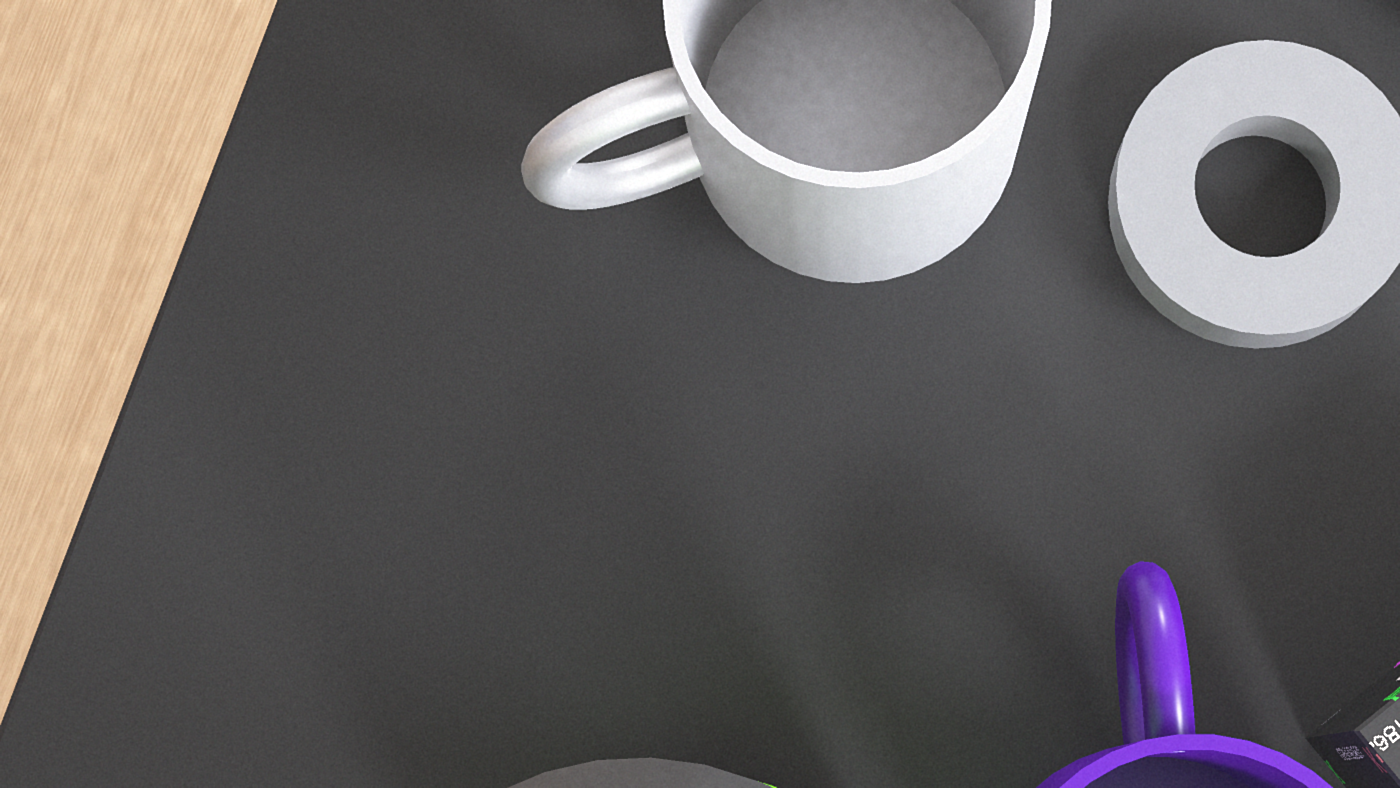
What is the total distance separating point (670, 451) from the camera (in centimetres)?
64.7

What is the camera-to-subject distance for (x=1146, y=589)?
0.58 meters

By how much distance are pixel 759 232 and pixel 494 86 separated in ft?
0.26

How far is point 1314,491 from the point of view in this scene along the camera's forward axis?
63.8cm

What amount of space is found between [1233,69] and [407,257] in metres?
0.19

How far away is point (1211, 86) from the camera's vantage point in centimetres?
63.4

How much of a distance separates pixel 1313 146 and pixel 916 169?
13.0 centimetres

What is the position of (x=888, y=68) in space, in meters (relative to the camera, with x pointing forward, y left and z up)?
(0.653, -0.043, 0.074)

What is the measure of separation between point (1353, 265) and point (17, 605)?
936 millimetres

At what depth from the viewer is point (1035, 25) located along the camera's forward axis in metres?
0.55

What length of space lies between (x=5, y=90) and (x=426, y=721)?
895mm

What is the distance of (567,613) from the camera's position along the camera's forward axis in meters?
0.64

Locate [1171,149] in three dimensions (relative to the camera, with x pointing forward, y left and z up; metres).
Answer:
(0.632, -0.104, 0.054)

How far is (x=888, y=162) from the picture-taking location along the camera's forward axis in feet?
2.13

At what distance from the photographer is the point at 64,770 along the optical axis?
64.3 centimetres

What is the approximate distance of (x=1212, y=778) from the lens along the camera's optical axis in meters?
0.63

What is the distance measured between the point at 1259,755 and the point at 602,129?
0.18m

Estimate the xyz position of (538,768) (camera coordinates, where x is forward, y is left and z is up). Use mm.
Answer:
(638, 36, -84)
